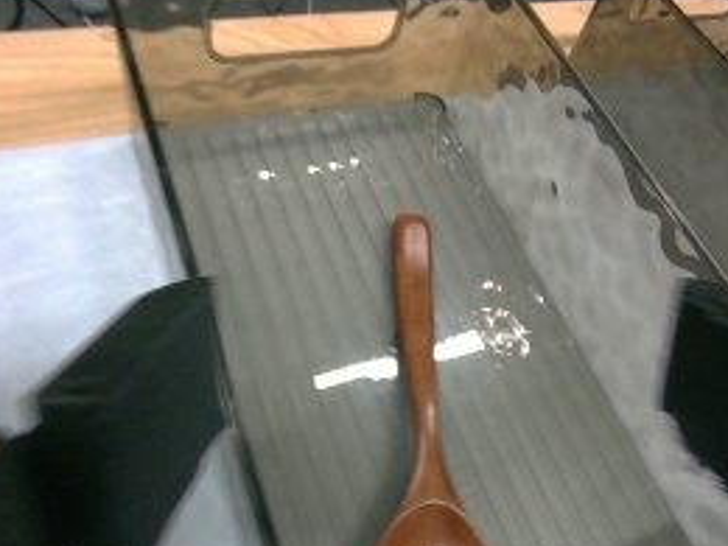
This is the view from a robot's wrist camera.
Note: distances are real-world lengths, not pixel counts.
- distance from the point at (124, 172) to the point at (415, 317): 13.3 centimetres
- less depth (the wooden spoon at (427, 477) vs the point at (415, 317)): the wooden spoon at (427, 477)
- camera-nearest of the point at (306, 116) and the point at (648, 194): the point at (648, 194)
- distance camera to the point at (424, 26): 27.5 centimetres
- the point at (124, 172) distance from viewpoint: 25.4 centimetres
